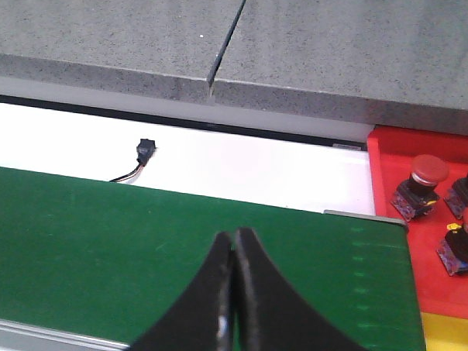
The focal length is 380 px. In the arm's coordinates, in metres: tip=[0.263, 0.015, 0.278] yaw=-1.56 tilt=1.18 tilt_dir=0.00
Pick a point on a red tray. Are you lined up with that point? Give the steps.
Red tray: at (444, 294)
Going straight down, the gripper lands: below the image
Offset right in the image ≈ 0.210 m
Offset up in the image ≈ 0.125 m
Image right, in the arm's axes = (cos(yaw), sin(yaw)) = (cos(-1.56), sin(-1.56)) = (0.011, -1.000)
Image up, in the arm's axes = (-sin(yaw), cos(yaw)) = (1.000, 0.011)
Move = offset right × image right + offset up × image up = 0.210 × (0.011, -1.000) + 0.125 × (1.000, 0.011) = (0.127, -0.209) m
Goal = tip + move = (0.263, 0.015) + (0.127, -0.209) = (0.390, -0.194) m
Distance to move = √(0.127² + (-0.209)²) = 0.245 m
Lined up (within 0.02 m)? 0.245 ≥ 0.02, so no
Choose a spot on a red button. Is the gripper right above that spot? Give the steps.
Red button: at (430, 168)
Going straight down, the gripper lands: below the image
Offset right in the image ≈ 0.206 m
Offset up in the image ≈ 0.223 m
Image right, in the arm's axes = (cos(yaw), sin(yaw)) = (cos(-1.56), sin(-1.56)) = (0.011, -1.000)
Image up, in the arm's axes = (-sin(yaw), cos(yaw)) = (1.000, 0.011)
Move = offset right × image right + offset up × image up = 0.206 × (0.011, -1.000) + 0.223 × (1.000, 0.011) = (0.225, -0.204) m
Goal = tip + move = (0.263, 0.015) + (0.225, -0.204) = (0.488, -0.189) m
Distance to move = √(0.225² + (-0.204)²) = 0.304 m
Lined up (within 0.02 m)? 0.304 ≥ 0.02, so no
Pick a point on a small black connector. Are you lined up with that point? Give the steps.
Small black connector: at (146, 149)
Going straight down, the gripper lands: below the image
Offset right in the image ≈ -0.117 m
Offset up in the image ≈ 0.319 m
Image right, in the arm's axes = (cos(yaw), sin(yaw)) = (cos(-1.56), sin(-1.56)) = (0.011, -1.000)
Image up, in the arm's axes = (-sin(yaw), cos(yaw)) = (1.000, 0.011)
Move = offset right × image right + offset up × image up = -0.117 × (0.011, -1.000) + 0.319 × (1.000, 0.011) = (0.318, 0.121) m
Goal = tip + move = (0.263, 0.015) + (0.318, 0.121) = (0.581, 0.136) m
Distance to move = √(0.318² + 0.121²) = 0.340 m
Lined up (within 0.02 m)? 0.340 ≥ 0.02, so no
